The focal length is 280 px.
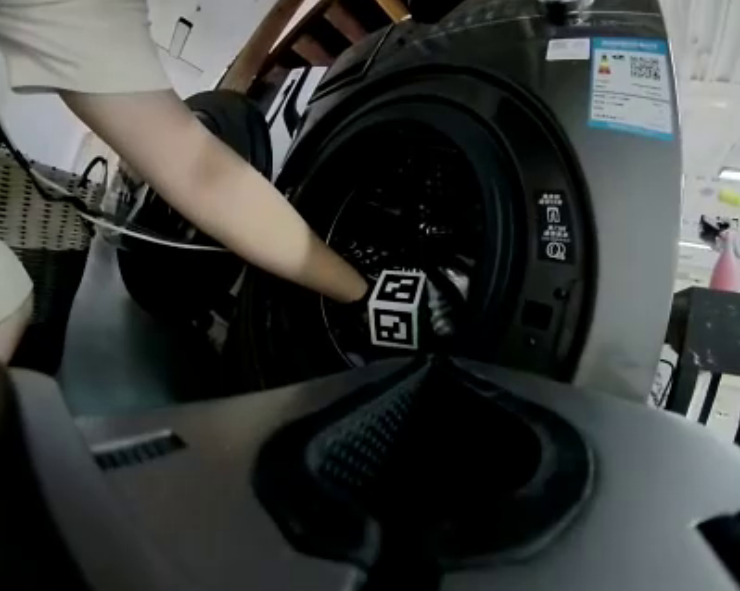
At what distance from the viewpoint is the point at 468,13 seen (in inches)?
8.40

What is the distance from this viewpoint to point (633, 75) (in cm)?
10.5

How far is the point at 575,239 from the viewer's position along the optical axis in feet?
0.496

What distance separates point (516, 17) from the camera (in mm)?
170

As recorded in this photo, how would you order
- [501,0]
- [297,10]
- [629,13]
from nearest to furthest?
[629,13] < [501,0] < [297,10]

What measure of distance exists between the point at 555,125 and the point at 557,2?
158 mm

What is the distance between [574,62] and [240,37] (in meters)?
4.267

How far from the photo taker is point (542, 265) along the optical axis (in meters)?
0.168

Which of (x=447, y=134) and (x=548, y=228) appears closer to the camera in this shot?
(x=548, y=228)

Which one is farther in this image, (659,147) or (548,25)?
(548,25)

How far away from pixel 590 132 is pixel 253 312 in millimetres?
496

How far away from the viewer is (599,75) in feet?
0.402

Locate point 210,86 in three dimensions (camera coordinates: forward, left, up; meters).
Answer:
(4.054, 3.193, 3.566)

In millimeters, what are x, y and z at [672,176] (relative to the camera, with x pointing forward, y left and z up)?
(99, -188, 64)

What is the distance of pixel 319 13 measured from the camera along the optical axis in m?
1.046

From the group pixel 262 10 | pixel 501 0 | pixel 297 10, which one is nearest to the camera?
pixel 501 0

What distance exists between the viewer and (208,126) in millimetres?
457

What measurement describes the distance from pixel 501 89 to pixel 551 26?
3.67 inches

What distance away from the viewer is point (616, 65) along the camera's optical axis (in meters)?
0.112

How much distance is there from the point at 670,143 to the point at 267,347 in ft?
1.727

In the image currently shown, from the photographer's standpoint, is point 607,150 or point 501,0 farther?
point 501,0

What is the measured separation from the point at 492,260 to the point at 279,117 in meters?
0.894

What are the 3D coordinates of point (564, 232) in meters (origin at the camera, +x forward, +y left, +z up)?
(0.156, -0.132, 0.038)
